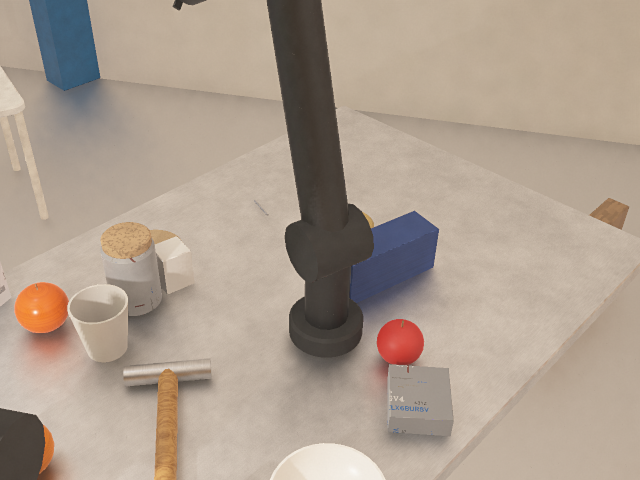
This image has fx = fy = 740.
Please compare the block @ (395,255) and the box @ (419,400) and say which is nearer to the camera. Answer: the box
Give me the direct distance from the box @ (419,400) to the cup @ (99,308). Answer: about 18 in
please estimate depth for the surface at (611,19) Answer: about 115 in
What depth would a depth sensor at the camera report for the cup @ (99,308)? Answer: about 39 in
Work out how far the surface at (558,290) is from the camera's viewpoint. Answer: about 44 in
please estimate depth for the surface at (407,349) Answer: about 38 in
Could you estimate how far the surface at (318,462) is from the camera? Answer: about 33 in
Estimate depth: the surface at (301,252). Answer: about 36 in
